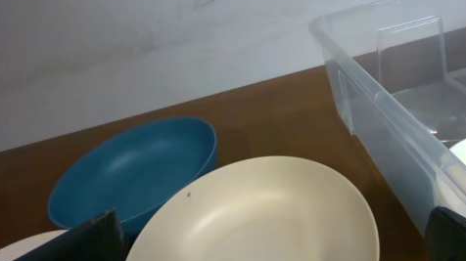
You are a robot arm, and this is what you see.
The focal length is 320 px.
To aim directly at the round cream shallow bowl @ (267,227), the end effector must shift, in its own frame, down.
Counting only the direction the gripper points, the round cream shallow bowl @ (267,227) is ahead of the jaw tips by 0.161 m.
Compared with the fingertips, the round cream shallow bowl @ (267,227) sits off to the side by 0.010 m to the left.
